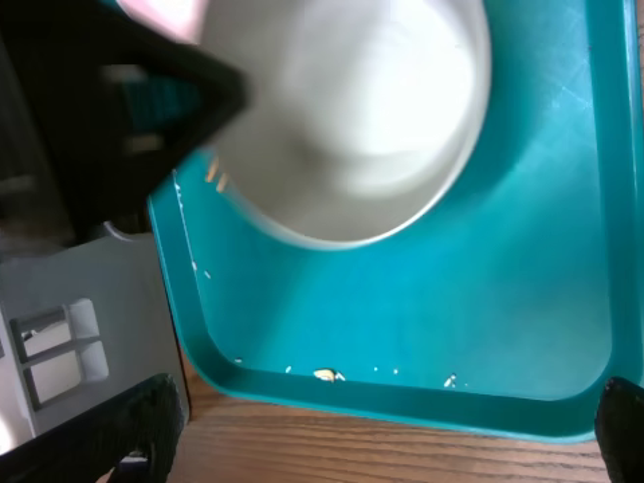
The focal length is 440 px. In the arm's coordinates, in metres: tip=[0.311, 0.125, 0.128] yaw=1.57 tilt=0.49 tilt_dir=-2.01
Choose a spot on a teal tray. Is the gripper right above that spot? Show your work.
Teal tray: pixel (495, 297)
Spot straight below the gripper: (506, 256)
Offset right in the picture ~ -0.004 m
Offset up in the picture ~ -0.021 m
Picture right, in the arm's axes = (cos(yaw), sin(yaw)) = (cos(1.57), sin(1.57)) = (0.001, 1.000)
Picture up, in the arm's axes = (-sin(yaw), cos(yaw)) = (-1.000, 0.001)
Move = offset right * picture right + offset up * picture up = -0.004 * (0.001, 1.000) + (-0.021) * (-1.000, 0.001) = (0.021, -0.004) m
New position = tip + move = (0.311, 0.125) + (0.021, -0.004) = (0.332, 0.121) m
Distance to move = sqrt(0.021**2 + (-0.004)**2) = 0.021 m
Lined up (within 0.02 m)? 0.021 >= 0.02, so no
